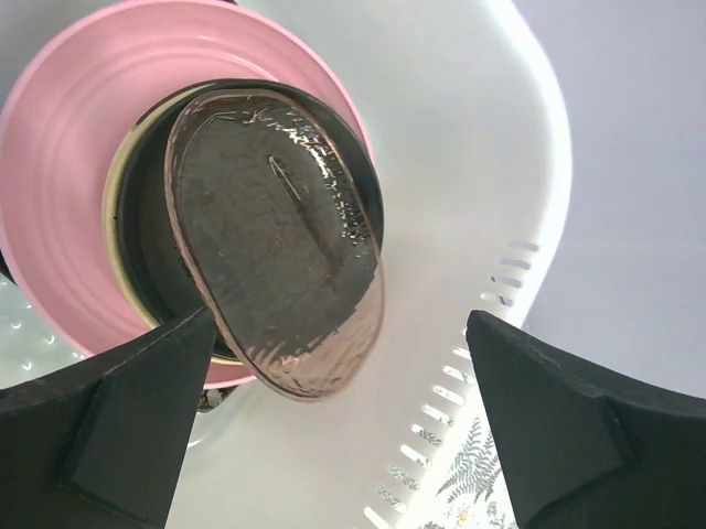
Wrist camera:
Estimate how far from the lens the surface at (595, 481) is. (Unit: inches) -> 3.0in.
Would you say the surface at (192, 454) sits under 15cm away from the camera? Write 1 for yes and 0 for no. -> 0
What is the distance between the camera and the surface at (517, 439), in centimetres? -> 10.9cm.
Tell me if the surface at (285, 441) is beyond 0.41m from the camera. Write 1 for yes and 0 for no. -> 0
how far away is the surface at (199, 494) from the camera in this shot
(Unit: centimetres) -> 26.1cm.
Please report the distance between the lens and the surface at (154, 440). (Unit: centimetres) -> 10.6cm.
